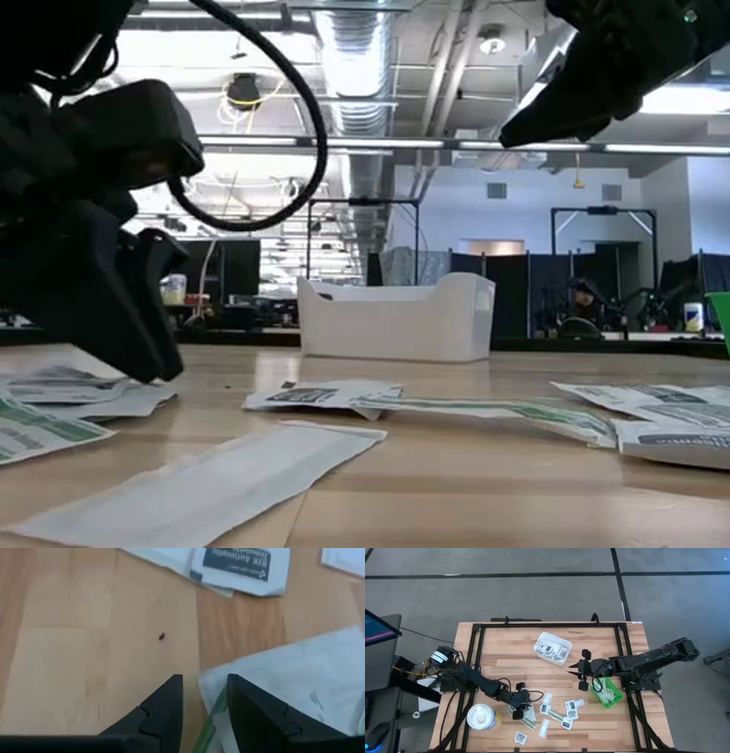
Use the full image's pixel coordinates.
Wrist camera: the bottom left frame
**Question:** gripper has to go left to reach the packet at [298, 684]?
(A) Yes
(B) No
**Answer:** (B) No

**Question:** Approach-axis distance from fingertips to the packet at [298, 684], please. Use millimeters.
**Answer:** 9 mm

